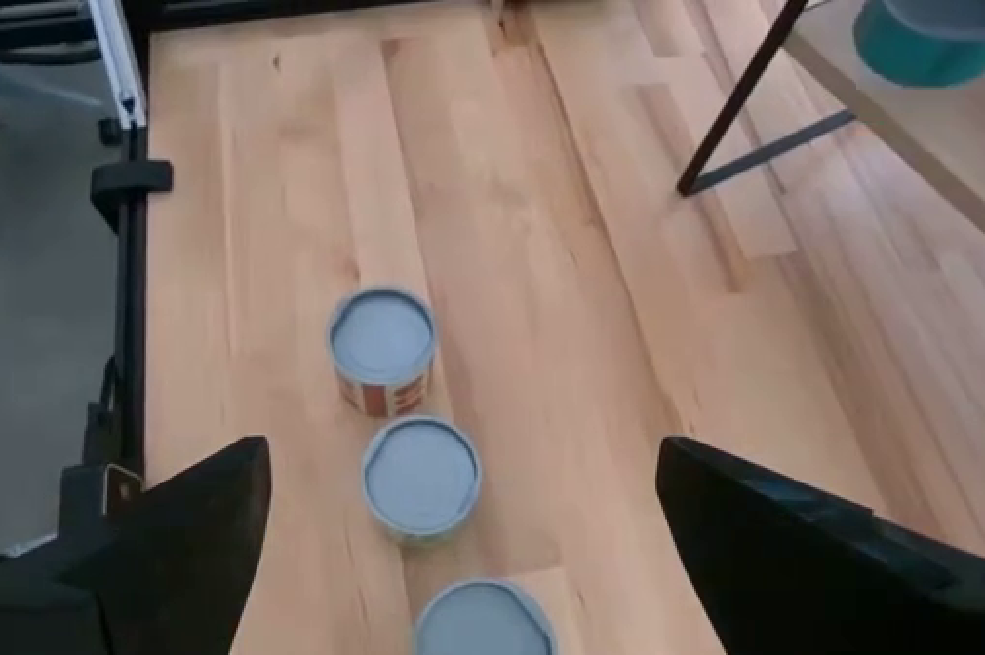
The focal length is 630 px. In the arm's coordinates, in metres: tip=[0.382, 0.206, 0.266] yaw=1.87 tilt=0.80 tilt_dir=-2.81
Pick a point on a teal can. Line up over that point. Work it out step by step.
Teal can: pixel (933, 41)
Where the gripper would land: (452, 578)
Offset right in the image ≈ 0.239 m
Offset up in the image ≈ 0.237 m
Image right, in the arm's axes = (cos(yaw), sin(yaw)) = (cos(1.87), sin(1.87)) = (-0.295, 0.956)
Image up, in the arm's axes = (-sin(yaw), cos(yaw)) = (-0.956, -0.295)
Move = offset right * image right + offset up * image up = 0.239 * (-0.295, 0.956) + 0.237 * (-0.956, -0.295) = (-0.297, 0.159) m
Target = tip + move = (0.382, 0.206) + (-0.297, 0.159) = (0.085, 0.365) m
Distance to move = sqrt((-0.297)^2 + 0.159^2) = 0.337 m
Lined up before the move (within 0.02 m)? 0.337 >= 0.02, so no
